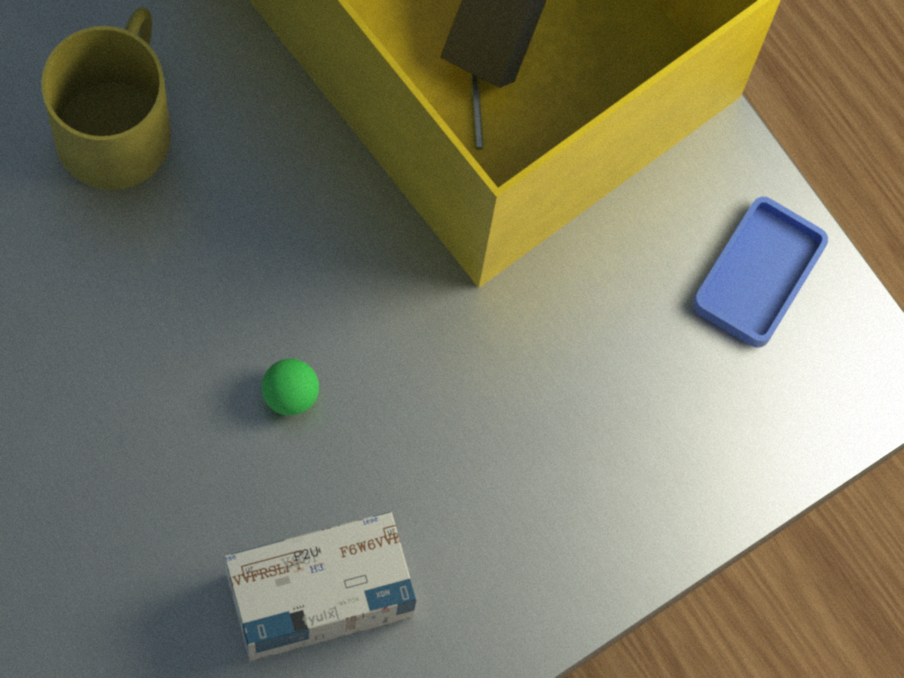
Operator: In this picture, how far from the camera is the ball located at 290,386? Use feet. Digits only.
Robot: 7.1
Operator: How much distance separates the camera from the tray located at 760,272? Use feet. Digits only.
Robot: 7.3
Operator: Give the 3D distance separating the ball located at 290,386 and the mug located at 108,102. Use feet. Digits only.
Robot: 0.9
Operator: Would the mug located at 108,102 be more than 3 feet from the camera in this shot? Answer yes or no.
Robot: Yes
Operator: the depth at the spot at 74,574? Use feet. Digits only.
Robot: 7.1
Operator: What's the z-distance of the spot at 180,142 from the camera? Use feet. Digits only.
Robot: 7.4
